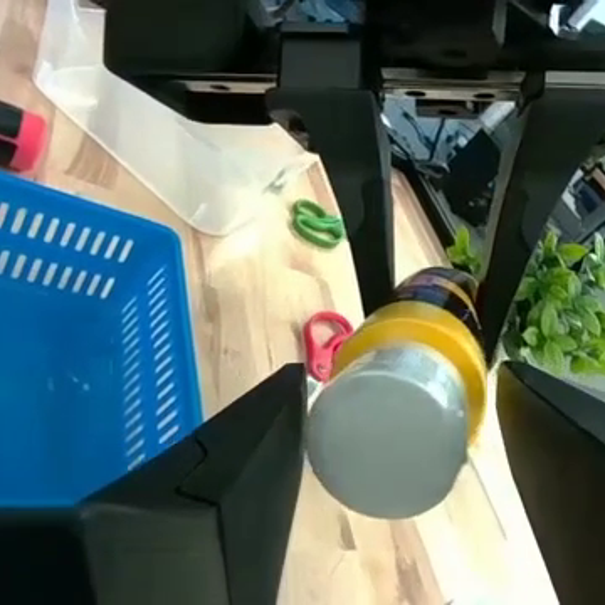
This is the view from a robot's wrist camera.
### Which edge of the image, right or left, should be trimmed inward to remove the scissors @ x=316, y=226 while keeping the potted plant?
left

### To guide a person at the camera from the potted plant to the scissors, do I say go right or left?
left

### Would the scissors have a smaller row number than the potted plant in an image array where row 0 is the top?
yes

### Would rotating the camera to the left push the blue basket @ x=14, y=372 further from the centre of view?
no

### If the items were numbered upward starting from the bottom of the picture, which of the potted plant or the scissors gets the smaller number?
the potted plant

